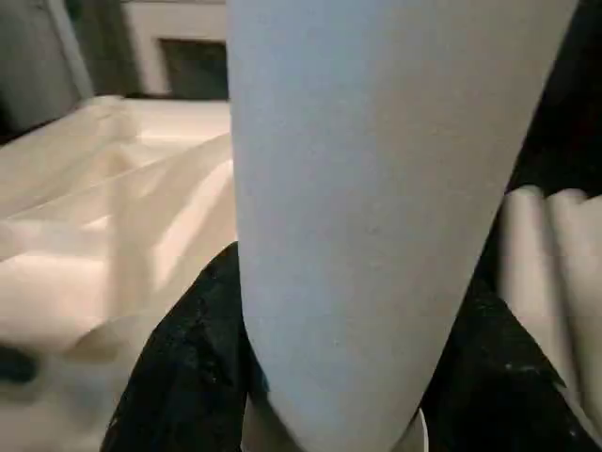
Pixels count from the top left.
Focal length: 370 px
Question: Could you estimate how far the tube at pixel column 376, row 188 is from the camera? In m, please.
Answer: 0.049

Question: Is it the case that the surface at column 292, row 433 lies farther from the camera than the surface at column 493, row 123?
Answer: Yes.

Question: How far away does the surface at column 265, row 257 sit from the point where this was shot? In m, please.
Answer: 0.062

